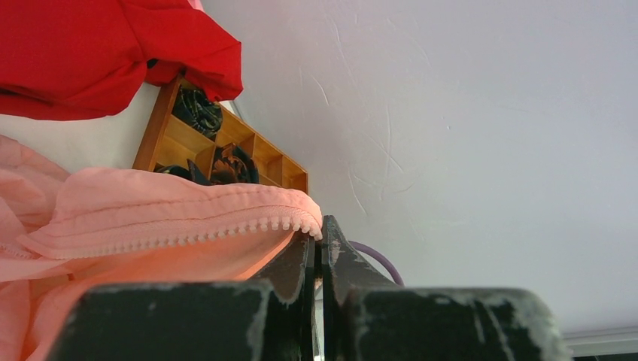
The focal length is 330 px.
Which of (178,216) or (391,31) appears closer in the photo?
(178,216)

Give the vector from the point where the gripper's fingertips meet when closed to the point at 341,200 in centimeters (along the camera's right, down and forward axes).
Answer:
(4.3, 2.5, 59.8)

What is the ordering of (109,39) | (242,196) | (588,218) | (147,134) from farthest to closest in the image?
(588,218)
(147,134)
(109,39)
(242,196)

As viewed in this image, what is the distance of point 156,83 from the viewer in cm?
50.1

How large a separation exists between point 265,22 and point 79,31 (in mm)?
461

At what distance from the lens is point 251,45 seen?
716 millimetres

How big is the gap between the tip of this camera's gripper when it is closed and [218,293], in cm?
11.7

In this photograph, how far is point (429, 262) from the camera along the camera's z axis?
0.72 m

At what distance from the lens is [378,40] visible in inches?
24.54

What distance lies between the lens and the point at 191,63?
38.8cm

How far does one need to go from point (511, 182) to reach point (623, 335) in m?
0.36

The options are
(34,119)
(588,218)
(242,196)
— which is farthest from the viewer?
(588,218)

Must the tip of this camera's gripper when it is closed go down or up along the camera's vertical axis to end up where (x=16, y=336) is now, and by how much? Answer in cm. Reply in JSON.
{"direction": "down", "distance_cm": 9.8}

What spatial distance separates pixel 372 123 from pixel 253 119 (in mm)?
286

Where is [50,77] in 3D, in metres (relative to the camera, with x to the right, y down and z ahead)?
(-0.240, -0.092, 0.283)

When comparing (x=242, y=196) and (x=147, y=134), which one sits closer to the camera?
(x=242, y=196)

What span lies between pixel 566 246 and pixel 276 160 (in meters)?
0.59

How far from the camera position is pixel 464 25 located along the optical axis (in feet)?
1.85

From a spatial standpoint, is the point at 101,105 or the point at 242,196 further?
the point at 101,105

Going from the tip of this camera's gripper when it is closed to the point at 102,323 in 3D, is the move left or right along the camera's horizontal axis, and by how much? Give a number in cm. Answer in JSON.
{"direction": "left", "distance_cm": 1.9}

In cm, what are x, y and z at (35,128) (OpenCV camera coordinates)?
(-32.1, -5.9, 35.8)

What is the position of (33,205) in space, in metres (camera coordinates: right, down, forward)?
(-0.274, 0.023, 0.303)

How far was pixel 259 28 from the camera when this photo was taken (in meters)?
0.70

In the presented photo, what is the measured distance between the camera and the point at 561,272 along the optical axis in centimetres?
62.7

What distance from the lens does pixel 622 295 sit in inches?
23.72

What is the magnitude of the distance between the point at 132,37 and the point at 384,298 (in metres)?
0.39

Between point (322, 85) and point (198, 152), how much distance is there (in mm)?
299
